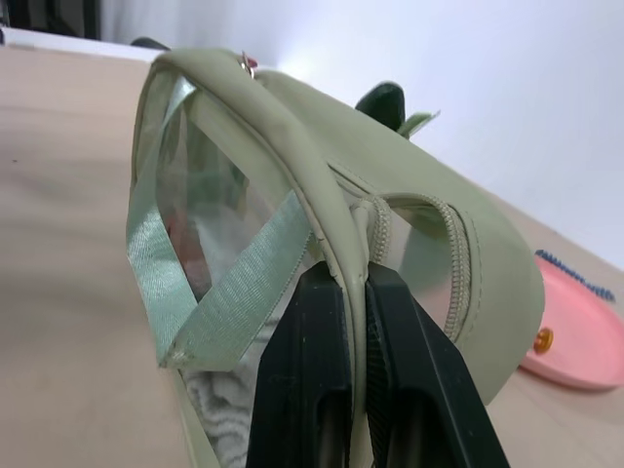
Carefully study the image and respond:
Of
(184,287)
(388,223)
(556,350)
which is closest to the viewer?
(388,223)

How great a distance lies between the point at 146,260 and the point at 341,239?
0.425 ft

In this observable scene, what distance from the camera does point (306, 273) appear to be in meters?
0.082

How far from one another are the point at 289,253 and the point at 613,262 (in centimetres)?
68.4

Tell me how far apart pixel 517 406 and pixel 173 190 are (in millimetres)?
275

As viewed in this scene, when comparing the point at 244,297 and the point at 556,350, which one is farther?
the point at 556,350

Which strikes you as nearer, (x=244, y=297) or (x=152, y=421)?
(x=244, y=297)

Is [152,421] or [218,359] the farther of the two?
[152,421]

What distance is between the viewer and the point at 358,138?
141 mm

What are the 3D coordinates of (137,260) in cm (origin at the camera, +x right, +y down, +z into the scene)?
(-8.1, 1.3, 18.4)

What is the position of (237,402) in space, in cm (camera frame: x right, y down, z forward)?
(-3.3, 7.9, 17.8)

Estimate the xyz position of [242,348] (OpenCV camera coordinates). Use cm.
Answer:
(-1.9, 3.4, 11.2)

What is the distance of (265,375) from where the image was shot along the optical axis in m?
0.063

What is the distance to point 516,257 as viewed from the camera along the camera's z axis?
10.3 centimetres

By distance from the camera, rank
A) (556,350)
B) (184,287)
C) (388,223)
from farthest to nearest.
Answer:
(556,350) > (184,287) > (388,223)

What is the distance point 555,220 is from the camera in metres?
0.645

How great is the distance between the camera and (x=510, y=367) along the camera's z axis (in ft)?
0.342

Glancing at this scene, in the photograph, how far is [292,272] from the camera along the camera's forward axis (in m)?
0.101

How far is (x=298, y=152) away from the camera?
109 mm

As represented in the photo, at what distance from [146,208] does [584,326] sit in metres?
0.416

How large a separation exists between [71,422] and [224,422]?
7.4cm

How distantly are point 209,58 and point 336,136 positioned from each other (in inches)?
2.82

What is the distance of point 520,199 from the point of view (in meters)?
0.680
